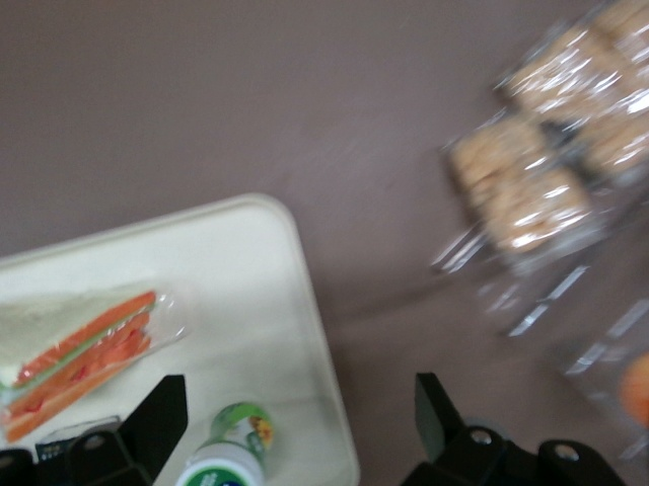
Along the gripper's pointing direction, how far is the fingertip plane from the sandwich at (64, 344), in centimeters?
It's 8.5 centimeters.
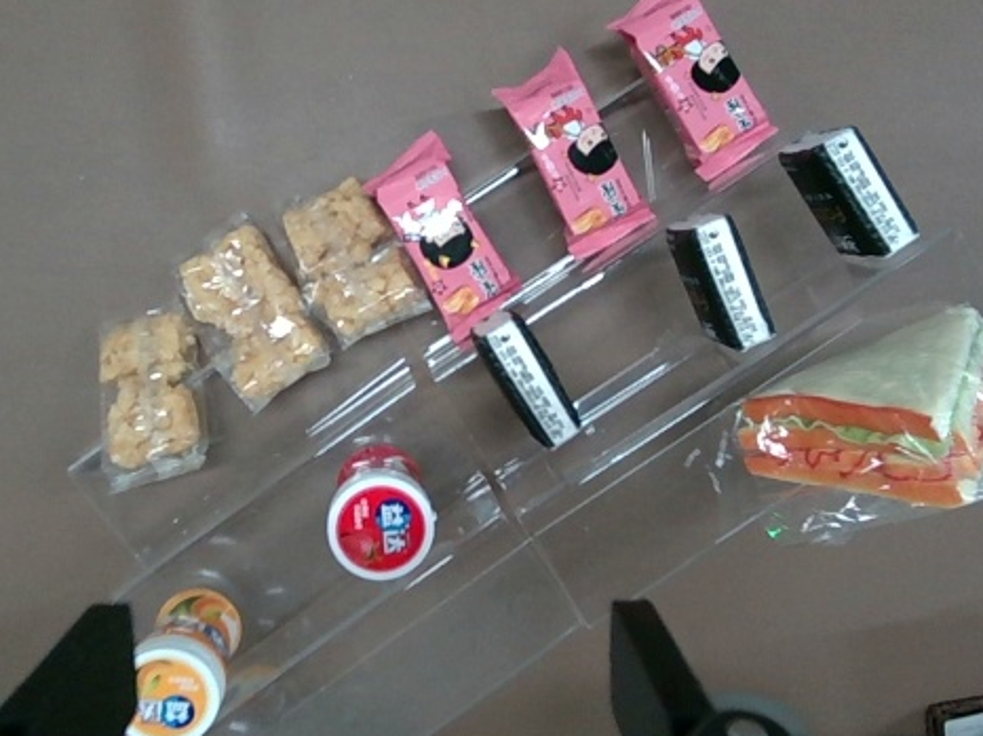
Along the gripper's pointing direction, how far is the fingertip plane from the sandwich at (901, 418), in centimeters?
It's 19.8 centimeters.
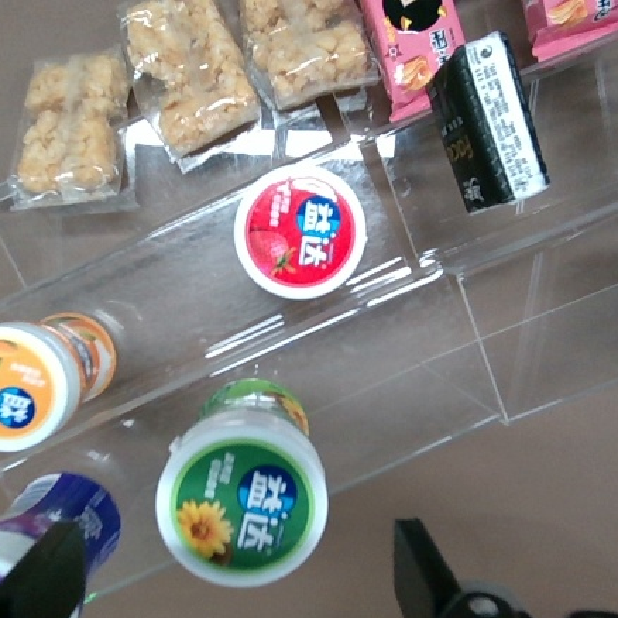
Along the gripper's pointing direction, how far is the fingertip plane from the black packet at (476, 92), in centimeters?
It's 11.0 centimeters.
